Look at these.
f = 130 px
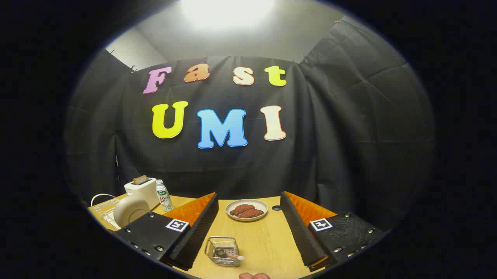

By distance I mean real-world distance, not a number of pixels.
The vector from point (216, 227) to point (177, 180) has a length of 20.2 in.
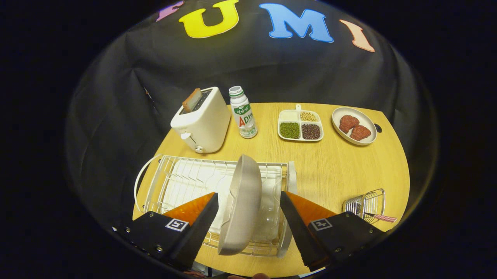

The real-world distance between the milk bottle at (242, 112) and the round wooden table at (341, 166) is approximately 13.2 in.
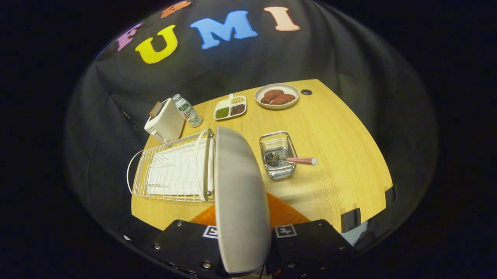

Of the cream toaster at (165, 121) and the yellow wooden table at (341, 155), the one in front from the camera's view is the yellow wooden table.
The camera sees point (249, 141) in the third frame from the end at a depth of 33.1 in.
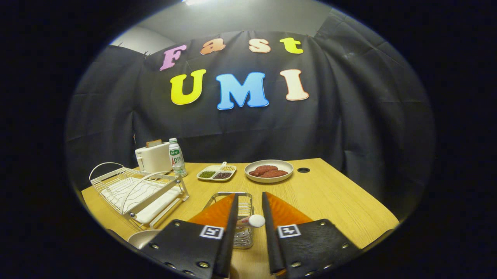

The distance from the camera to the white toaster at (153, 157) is 16.9 in.
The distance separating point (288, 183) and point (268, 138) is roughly 16.9 in.
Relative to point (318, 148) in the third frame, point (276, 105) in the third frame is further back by 4.8 in.
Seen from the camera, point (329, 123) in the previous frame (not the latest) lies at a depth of 15.1 in.
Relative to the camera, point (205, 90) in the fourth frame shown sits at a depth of 29.1 in.
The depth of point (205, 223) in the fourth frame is 2.9 in.
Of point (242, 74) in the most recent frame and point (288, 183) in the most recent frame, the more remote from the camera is point (242, 74) in the most recent frame.
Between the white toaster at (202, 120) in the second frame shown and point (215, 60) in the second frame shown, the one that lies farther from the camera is point (215, 60) in the second frame shown.
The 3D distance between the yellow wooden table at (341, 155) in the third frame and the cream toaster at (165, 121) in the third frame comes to 26.2 in.
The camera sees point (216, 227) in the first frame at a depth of 15.3 in.
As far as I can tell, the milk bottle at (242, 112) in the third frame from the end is 13.2 in from the camera.
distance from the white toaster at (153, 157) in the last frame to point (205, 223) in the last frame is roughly 20.8 in
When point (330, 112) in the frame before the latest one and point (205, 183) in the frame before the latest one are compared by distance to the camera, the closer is point (205, 183) in the frame before the latest one.
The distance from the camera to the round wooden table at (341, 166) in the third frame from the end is 11.6 in.
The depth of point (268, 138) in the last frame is 30.8 in.
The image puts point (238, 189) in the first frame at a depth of 31.9 in.
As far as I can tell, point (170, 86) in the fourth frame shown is 28.5 in from the camera.
